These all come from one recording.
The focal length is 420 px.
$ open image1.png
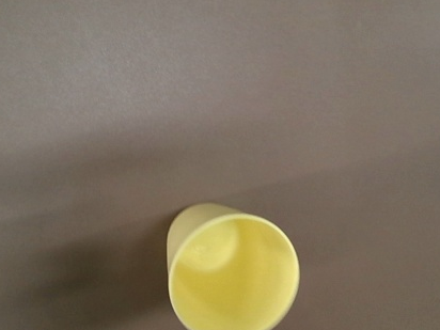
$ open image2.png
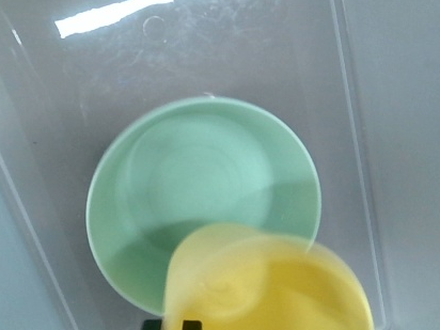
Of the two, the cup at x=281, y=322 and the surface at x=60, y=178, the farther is the surface at x=60, y=178.
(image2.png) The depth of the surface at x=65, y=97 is 9.1 in.
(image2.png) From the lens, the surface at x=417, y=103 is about 10.1 in away.
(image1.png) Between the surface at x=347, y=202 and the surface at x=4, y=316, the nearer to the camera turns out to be the surface at x=4, y=316.
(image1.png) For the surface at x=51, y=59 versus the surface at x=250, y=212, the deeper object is the surface at x=250, y=212.
